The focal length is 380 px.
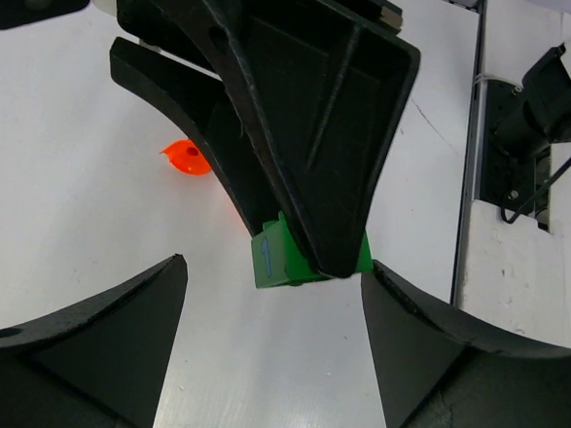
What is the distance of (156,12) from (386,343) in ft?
0.463

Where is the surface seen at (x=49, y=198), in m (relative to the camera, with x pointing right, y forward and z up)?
(-0.247, 0.396, 0.016)

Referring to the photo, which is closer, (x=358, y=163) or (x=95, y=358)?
(x=95, y=358)

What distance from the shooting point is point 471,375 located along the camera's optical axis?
61 mm

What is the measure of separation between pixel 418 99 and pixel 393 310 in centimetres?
48.2

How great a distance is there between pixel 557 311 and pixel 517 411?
1.639 ft

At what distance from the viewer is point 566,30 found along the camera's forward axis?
613 millimetres

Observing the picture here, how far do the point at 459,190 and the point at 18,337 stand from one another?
1.626 ft

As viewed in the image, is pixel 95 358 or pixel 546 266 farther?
pixel 546 266

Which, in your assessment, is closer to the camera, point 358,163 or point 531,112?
point 358,163

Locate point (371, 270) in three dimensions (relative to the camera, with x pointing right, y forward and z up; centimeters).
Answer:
(2.8, 12.6, -1.9)

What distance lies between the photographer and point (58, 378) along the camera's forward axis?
6.8 centimetres

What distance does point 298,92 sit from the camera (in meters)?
0.123

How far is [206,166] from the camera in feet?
1.396

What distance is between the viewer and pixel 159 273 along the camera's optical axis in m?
0.121

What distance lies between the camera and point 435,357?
2.99 inches

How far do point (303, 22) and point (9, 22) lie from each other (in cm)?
11.5

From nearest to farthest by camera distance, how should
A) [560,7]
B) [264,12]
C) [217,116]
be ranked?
[264,12] < [217,116] < [560,7]

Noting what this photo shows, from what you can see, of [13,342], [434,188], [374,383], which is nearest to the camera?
[13,342]

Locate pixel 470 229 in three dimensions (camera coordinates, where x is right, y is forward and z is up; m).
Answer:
(0.225, 0.459, -0.018)

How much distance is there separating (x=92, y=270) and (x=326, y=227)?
0.337 meters

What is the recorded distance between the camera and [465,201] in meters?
0.477

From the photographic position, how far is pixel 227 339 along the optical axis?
375 millimetres
